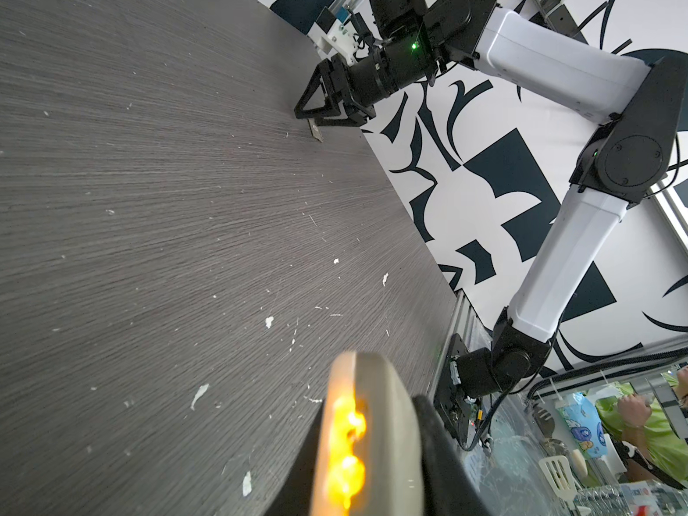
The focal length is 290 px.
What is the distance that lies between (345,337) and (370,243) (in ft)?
0.621

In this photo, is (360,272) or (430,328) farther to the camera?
(430,328)

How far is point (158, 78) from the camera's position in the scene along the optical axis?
294 mm

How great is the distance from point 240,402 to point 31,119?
214mm

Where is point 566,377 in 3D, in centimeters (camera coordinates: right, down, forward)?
(53.1, 26.6, 66.2)

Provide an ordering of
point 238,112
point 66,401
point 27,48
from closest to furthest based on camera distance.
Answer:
1. point 66,401
2. point 27,48
3. point 238,112

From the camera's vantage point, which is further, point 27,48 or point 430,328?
point 430,328

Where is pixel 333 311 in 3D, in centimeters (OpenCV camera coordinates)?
(-0.9, 5.5, 33.5)

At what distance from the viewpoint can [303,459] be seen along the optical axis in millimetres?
63

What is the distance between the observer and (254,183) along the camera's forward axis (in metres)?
0.332

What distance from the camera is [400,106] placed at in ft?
2.351

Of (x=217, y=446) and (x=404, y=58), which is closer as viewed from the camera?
(x=217, y=446)

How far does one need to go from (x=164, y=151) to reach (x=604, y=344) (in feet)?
2.861

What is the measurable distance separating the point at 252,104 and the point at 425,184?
468mm

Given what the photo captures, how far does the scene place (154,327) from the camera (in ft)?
0.656

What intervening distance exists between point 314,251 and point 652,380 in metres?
0.766

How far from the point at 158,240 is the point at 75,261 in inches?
1.86

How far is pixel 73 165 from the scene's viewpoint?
0.207 meters

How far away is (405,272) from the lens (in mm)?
537

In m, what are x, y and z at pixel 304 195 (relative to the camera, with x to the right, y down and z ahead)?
(-0.050, -0.078, 0.395)

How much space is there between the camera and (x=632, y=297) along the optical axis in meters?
0.577

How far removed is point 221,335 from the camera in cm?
22.9

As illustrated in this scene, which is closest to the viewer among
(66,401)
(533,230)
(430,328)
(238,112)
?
(66,401)
